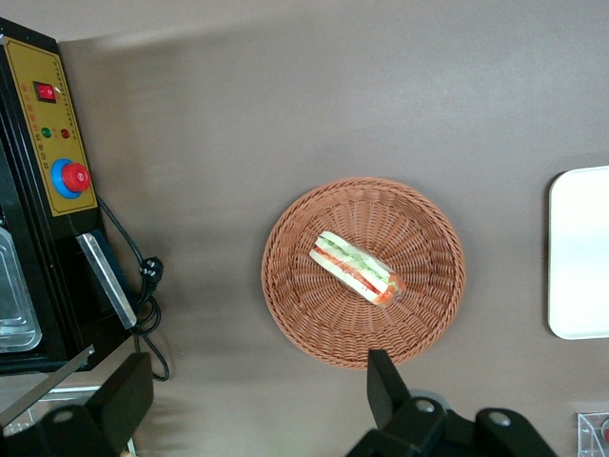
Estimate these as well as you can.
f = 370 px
### Tell me the distance from the viewpoint to the sandwich @ (x=357, y=268). Roughly is fine. Tell me briefly.
It's 49 centimetres away.

### Tell me the distance from the viewpoint to the surface at (x=525, y=187). Roughly is fine. Tell me briefly.
It's 54 centimetres away.

### Tell me the distance from the viewpoint to the surface at (x=342, y=284). Roughly is fine. Tell me briefly.
It's 59 centimetres away.

### Tell me the distance from the viewpoint to the surface at (x=91, y=143). Roughly is fine. Tell me briefly.
It's 59 centimetres away.

### Tell me the distance from the viewpoint to the surface at (x=179, y=427). Roughly is fine. Tell me briefly.
It's 70 centimetres away.

### Tell me the distance from the viewpoint to the surface at (x=16, y=279). Roughly is fine. Tell me briefly.
It's 50 centimetres away.

### Can you tell if the surface at (x=212, y=168) is more than 40 centimetres away from the camera?
yep

### Depth reading at the surface at (x=47, y=188)? Roughly is fine. Tell me briefly.
49 centimetres from the camera.

